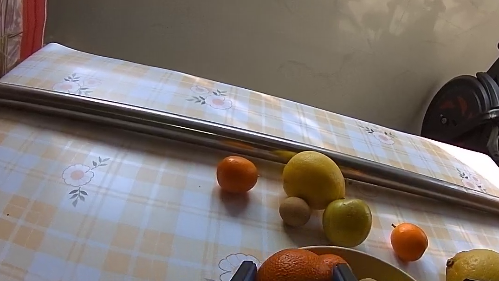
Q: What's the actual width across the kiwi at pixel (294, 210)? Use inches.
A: The kiwi at pixel (294, 210) is approximately 1.2 inches in width.
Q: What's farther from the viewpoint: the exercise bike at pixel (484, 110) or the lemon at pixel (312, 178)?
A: Looking at the exercise bike at pixel (484, 110) and the lemon at pixel (312, 178), the one further back is the exercise bike.
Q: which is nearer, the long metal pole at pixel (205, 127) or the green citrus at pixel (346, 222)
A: Checking the long metal pole at pixel (205, 127) against the green citrus at pixel (346, 222), the one with less depth is the green citrus.
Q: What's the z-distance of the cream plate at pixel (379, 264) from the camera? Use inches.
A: The camera is separated from the cream plate at pixel (379, 264) by 11.4 inches.
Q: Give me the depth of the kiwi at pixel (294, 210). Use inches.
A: Measured from the camera, the kiwi at pixel (294, 210) is 12.5 inches away.
